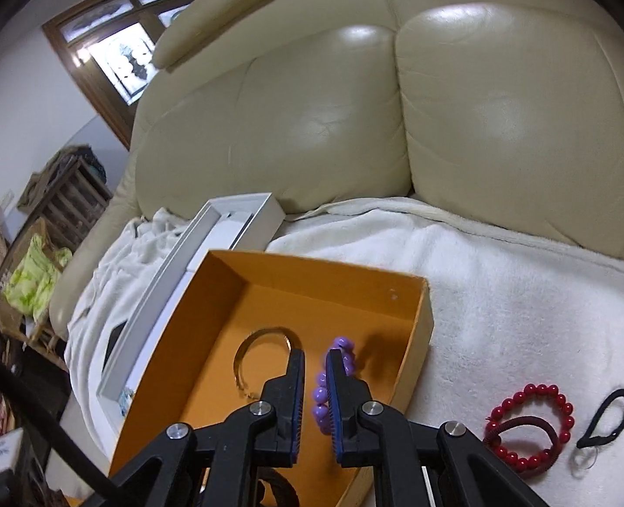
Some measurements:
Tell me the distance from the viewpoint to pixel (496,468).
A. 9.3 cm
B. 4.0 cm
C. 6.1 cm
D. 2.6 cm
B. 4.0 cm

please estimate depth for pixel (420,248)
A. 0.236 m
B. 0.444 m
A. 0.236 m

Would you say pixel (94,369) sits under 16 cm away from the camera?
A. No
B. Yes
A. No

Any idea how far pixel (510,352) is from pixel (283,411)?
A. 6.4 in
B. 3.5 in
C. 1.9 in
A. 6.4 in

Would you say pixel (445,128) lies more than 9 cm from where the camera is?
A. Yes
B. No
A. Yes

